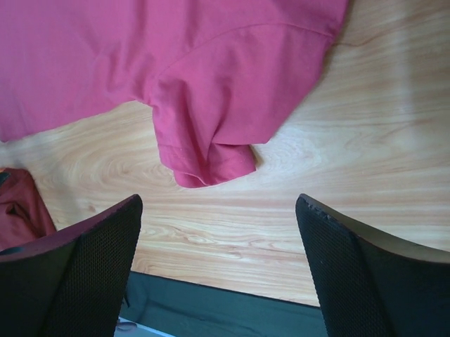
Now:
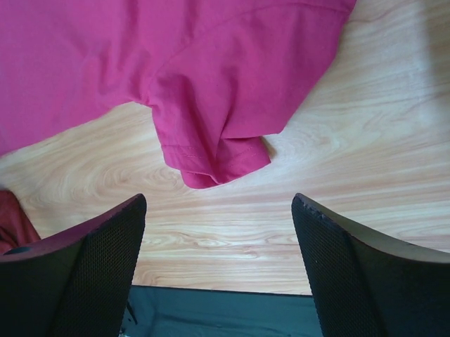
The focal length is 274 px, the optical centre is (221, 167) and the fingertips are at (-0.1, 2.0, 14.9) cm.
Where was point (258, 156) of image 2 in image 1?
[245, 163]
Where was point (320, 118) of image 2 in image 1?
[305, 133]
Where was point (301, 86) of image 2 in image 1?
[287, 102]
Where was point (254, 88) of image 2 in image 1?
[245, 99]
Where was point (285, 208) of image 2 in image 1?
[269, 215]
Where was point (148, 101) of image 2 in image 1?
[150, 101]
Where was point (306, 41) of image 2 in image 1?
[292, 60]
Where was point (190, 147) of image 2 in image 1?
[181, 148]
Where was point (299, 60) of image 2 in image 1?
[285, 77]
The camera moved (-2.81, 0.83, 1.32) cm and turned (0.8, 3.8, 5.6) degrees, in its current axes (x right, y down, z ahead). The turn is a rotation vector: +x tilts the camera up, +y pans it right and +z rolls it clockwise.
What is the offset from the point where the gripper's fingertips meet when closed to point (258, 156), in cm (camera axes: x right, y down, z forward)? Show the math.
Match in image 1: (245, 163)
Lens distortion: small
Without the rotation = (245, 163) rotated by (-0.8, -3.8, -5.6) degrees = (226, 165)
Shift in x = 226 - 258 = -32 px
Pixels from centre = 226 - 221 = 5 px
Depth = (focal length * move right - pixels from centre * move ahead) / shift = (274 * (-2.81) - 5 * 1.32) / (-32) = (-769.94 - 6.6) / (-32) = -776.54 / (-32) = 24.3 cm
Right of the camera = (x - centre x) * depth / focal length = (258 - 221) * 24.3 / 274 = 3.3 cm
Down from the camera = (y - centre y) * depth / focal length = (156 - 167) * 24.3 / 274 = -1.0 cm
From the fingertips = (right, down, depth) - fingertips = (3.3, -1.0, 24.3) - (-0.1, 2.0, 14.9) = (3.4, -3.0, 9.4) cm
Would closing now pinch that exact spot? no
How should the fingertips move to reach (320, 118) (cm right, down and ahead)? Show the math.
Match in image 1: (305, 133)
Lens distortion: small
Without the rotation = (305, 133) rotated by (-0.8, -3.8, -5.6) degrees = (282, 130)
Shift in x = 282 - 320 = -38 px
Pixels from centre = 282 - 221 = 61 px
Depth = (focal length * move right - pixels from centre * move ahead) / shift = (274 * (-2.81) - 61 * 1.32) / (-38) = (-769.94 - 80.52) / (-38) = -850.46 / (-38) = 22.4 cm
Right of the camera = (x - centre x) * depth / focal length = (320 - 221) * 22.4 / 274 = 8.1 cm
Down from the camera = (y - centre y) * depth / focal length = (118 - 167) * 22.4 / 274 = -4.0 cm
From the fingertips = (right, down, depth) - fingertips = (8.1, -4.0, 22.4) - (-0.1, 2.0, 14.9) = (8.2, -6.0, 7.5) cm
Would closing now pinch that exact spot? no
